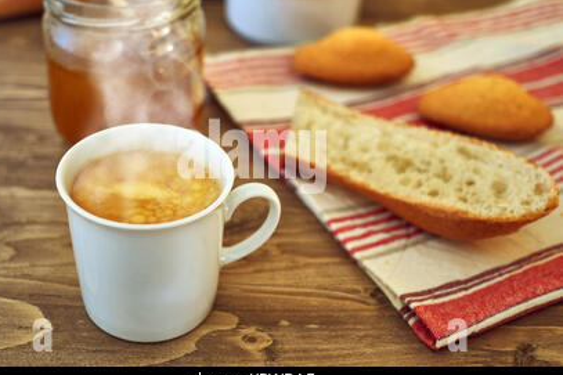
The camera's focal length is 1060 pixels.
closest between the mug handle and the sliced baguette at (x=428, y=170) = The mug handle
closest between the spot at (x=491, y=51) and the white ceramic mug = The white ceramic mug
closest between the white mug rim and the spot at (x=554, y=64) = The white mug rim
